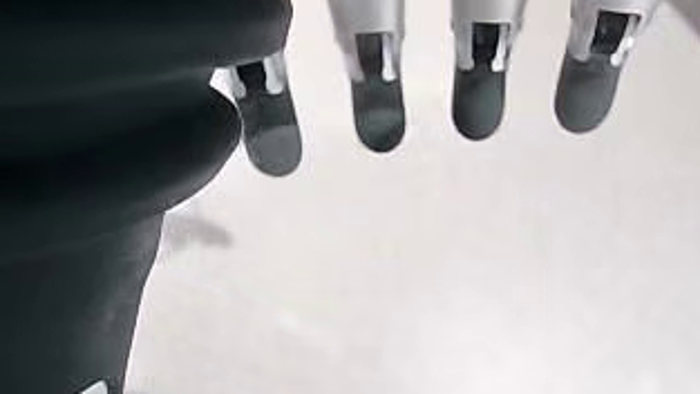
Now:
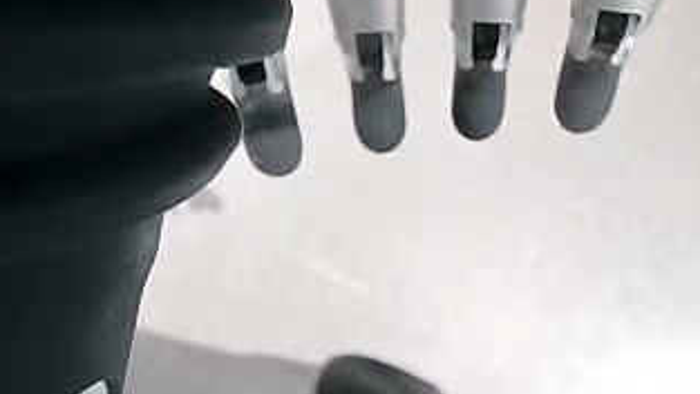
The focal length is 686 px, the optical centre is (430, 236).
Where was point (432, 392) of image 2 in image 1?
out of view
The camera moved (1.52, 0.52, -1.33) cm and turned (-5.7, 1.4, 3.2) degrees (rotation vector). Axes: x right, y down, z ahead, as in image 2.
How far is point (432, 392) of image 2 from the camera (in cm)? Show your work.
Same point in image 1: out of view, so can't triangulate
Depth by eye ≈ 61.8 cm
